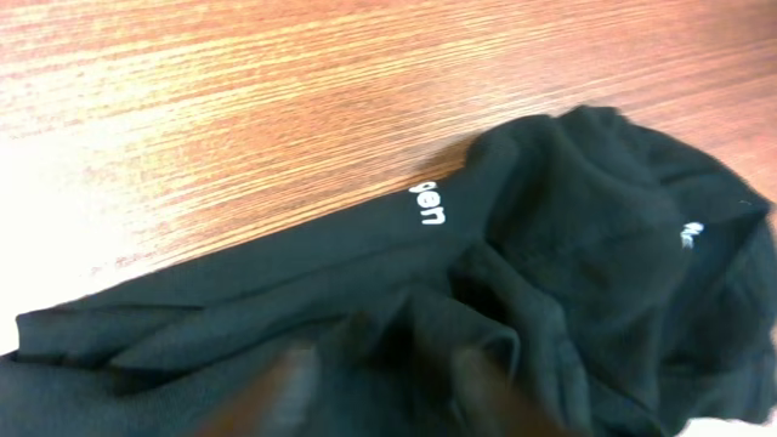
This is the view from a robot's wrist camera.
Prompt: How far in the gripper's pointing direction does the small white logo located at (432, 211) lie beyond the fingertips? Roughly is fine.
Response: about 9 cm

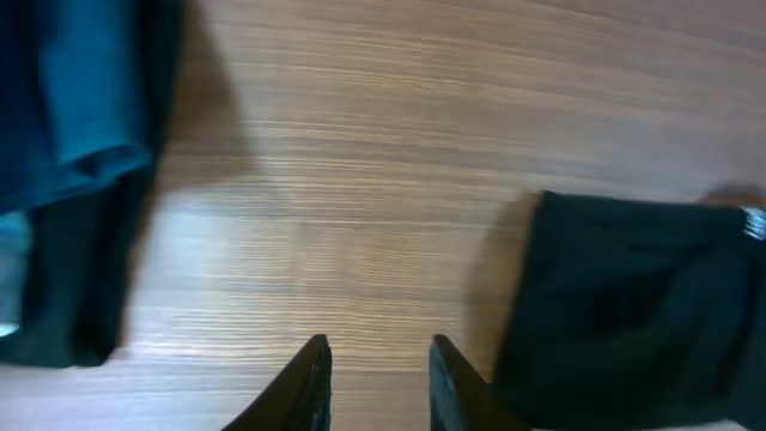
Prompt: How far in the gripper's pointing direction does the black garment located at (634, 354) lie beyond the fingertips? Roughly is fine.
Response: about 15 cm

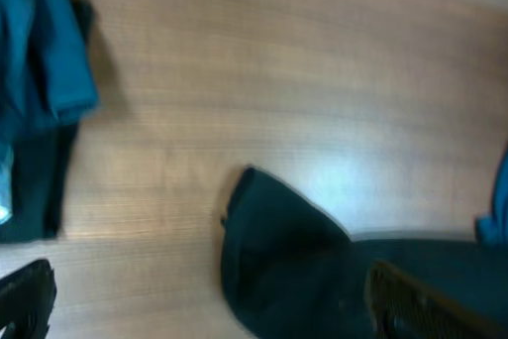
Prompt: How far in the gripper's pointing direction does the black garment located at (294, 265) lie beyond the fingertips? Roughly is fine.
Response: about 22 cm

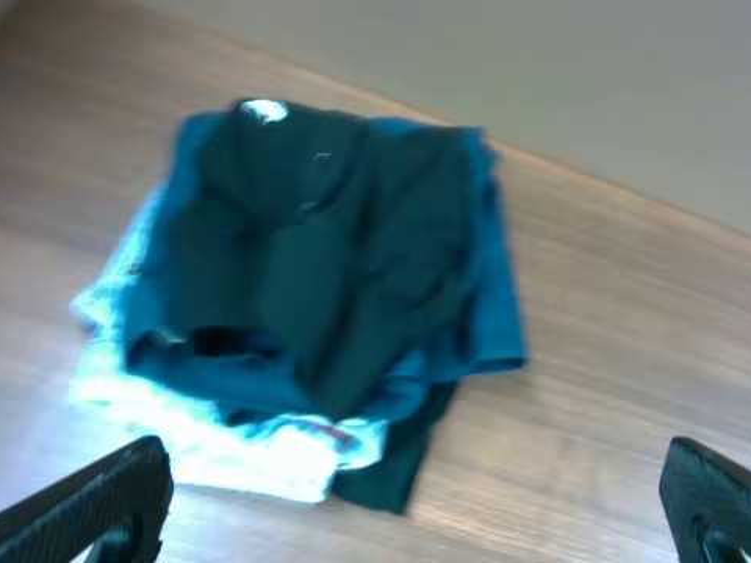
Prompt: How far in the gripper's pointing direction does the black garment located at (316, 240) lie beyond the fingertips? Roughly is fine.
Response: about 20 cm

